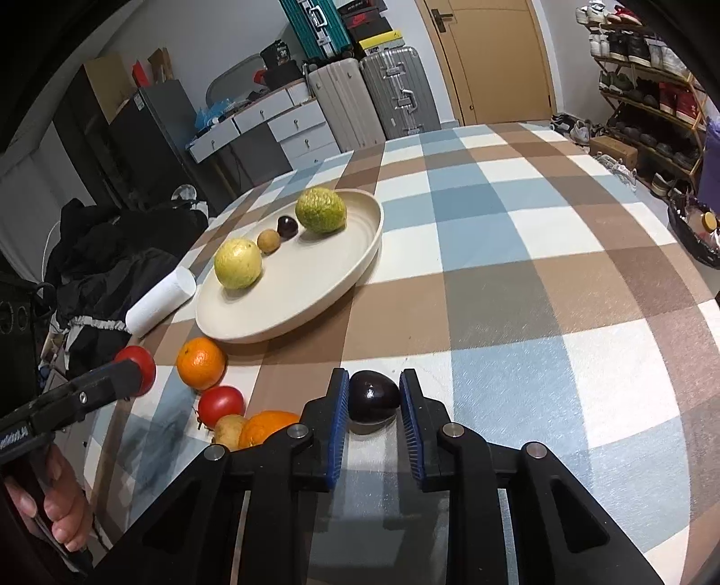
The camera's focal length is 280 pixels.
estimated depth of pixel column 137, row 359	11 cm
range to pixel column 597, row 208	17 cm
dist pixel column 531, row 354 to pixel column 597, row 208	17 cm
